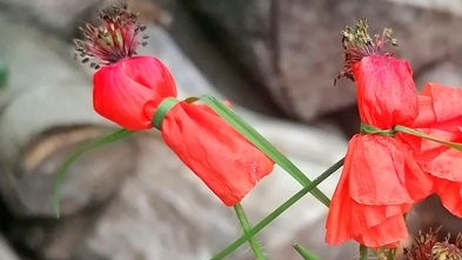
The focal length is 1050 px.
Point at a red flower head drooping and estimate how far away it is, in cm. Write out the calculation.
Location: (380, 152)
Edge pixels: (373, 246), (385, 32)
Size in the image = √((385 − 373)² + (246 − 32)²) = 214 px
True size ≈ 4.6 cm
Distance from the camera = focal length × true size ÷ size in the image = 1050 × 4.6 ÷ 214 = 22.6 cm
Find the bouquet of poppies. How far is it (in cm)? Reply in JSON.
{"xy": [372, 210], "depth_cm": 22.1}
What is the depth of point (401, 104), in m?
0.226
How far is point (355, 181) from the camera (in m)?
0.221
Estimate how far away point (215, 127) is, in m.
0.232
